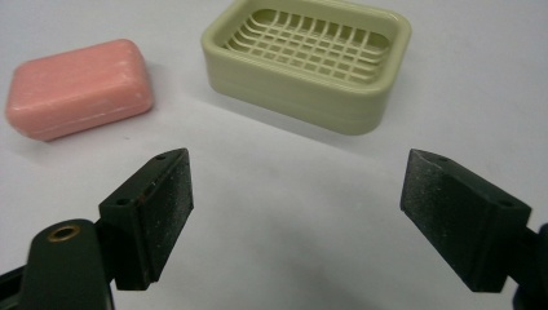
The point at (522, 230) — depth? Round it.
approximately 6 cm

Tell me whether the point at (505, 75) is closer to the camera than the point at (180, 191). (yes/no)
no

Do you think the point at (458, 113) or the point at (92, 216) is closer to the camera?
the point at (92, 216)

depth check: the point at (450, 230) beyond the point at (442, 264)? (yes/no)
no

